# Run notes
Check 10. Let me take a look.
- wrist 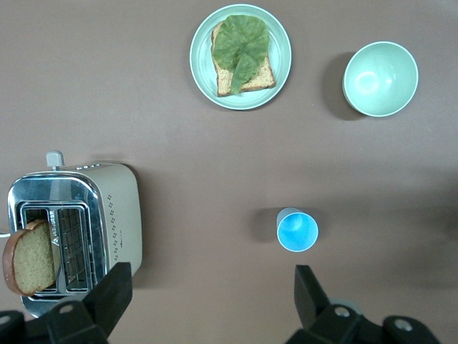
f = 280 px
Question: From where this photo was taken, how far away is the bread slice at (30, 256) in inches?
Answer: 16.5 inches

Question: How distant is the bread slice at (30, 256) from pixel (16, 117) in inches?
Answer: 13.5 inches

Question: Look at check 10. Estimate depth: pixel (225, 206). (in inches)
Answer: 23.9 inches

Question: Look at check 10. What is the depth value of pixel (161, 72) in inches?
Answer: 22.6 inches

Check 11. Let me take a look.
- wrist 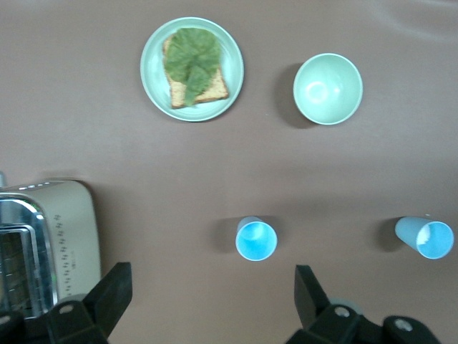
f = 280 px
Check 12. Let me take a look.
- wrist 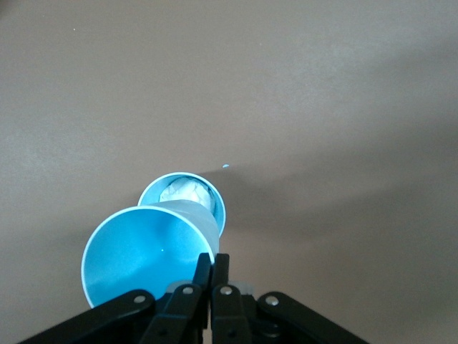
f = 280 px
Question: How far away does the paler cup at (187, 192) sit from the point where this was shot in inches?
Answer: 11.6 inches

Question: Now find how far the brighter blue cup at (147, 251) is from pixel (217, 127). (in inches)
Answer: 6.6 inches

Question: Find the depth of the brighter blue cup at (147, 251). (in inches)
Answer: 7.6 inches

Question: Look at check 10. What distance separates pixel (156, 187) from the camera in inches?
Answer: 23.8 inches

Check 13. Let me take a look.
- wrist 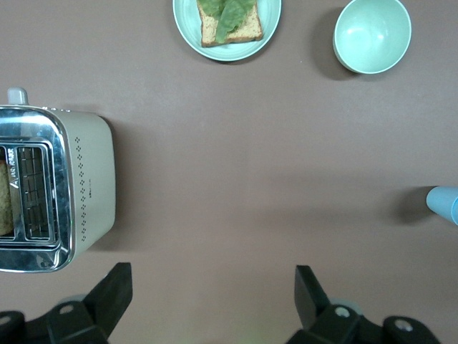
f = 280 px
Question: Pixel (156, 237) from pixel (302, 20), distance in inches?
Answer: 20.9 inches

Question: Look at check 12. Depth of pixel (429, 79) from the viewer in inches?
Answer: 12.8 inches

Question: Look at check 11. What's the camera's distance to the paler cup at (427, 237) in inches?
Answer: 22.9 inches

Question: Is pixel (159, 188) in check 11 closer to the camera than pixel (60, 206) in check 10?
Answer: no

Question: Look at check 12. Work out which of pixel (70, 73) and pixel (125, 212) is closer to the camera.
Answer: pixel (125, 212)

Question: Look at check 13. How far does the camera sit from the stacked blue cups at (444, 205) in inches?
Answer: 20.8 inches

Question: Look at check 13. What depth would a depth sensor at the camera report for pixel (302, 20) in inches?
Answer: 21.0 inches

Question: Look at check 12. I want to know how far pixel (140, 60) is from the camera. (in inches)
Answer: 12.0 inches

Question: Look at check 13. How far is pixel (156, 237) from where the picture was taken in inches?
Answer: 23.6 inches

